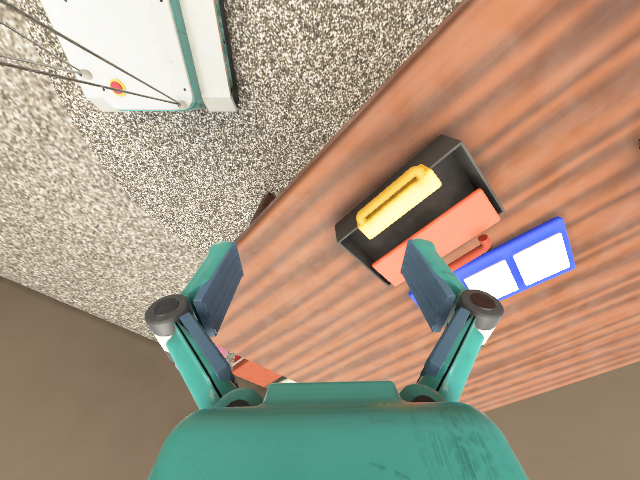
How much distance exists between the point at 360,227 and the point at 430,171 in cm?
9.4

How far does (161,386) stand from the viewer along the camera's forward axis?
1.647m

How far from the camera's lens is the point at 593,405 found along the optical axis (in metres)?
1.071

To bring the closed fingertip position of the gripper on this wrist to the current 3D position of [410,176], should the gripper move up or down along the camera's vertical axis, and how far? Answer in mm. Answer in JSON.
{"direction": "up", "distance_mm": 74}

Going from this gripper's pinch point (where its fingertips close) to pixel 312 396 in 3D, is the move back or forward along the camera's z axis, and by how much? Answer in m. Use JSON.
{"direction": "back", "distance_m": 0.082}

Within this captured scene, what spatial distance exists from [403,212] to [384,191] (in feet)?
0.126

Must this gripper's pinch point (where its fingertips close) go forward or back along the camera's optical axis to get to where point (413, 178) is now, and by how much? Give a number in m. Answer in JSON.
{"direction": "forward", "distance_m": 0.114}

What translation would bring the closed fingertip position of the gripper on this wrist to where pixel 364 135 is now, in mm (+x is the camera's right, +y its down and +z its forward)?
(59, -152, 176)

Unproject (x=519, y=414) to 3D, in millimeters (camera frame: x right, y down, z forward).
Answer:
(1064, 931, 1222)

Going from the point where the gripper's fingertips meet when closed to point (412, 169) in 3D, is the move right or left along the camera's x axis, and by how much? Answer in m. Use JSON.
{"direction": "right", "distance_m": 0.091}

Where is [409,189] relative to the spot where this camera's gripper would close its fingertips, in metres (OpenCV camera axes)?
(0.095, -0.064, 0.112)

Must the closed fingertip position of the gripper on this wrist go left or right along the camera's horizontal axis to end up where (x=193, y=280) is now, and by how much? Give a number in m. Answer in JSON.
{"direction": "left", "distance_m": 0.058}

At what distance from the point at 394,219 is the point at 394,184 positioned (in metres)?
0.045

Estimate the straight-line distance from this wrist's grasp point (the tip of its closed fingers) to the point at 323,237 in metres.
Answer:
0.264

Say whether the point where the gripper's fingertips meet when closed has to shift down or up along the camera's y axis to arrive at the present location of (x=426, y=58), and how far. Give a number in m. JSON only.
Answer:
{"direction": "up", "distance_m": 0.223}

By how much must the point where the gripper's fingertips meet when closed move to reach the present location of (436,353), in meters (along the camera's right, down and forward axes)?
(0.036, 0.026, -0.063)

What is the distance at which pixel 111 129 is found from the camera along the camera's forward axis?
0.988 m

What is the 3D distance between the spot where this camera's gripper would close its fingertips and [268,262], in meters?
0.309

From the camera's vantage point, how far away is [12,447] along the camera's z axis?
110.0 cm

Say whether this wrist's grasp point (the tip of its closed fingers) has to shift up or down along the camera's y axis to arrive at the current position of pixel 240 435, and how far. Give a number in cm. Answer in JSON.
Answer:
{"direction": "down", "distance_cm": 2.8}
